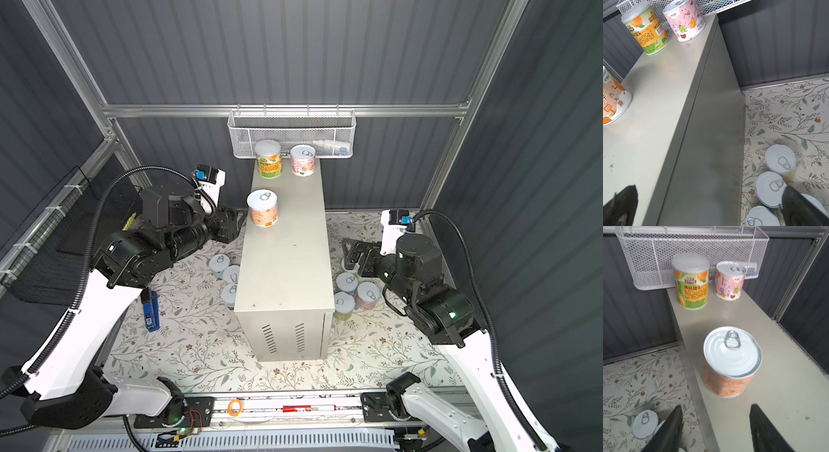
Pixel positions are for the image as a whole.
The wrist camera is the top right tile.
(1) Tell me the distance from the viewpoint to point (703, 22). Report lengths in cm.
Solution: 32.7 centimetres
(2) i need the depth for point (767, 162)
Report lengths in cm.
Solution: 40.5 centimetres
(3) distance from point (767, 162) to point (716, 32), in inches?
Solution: 13.3 inches
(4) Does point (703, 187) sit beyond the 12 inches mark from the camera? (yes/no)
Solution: No
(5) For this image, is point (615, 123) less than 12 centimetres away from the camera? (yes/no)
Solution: No
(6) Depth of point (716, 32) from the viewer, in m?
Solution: 0.347 metres
